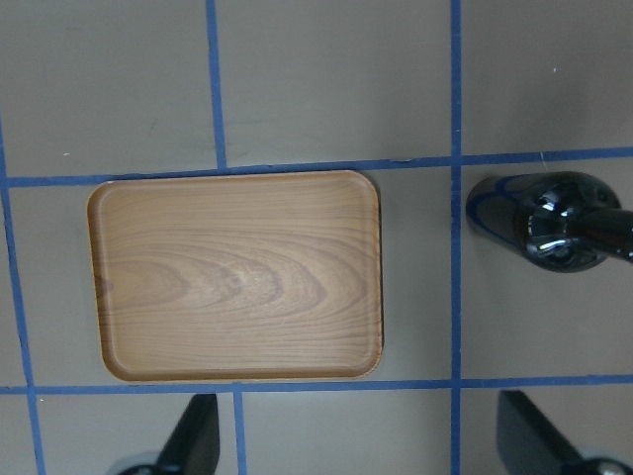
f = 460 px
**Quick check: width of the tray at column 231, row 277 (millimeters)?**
312

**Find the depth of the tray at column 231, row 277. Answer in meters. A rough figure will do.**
0.50

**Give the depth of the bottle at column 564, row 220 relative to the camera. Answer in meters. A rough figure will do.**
0.31

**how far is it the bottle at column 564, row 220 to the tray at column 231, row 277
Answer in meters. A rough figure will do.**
0.33

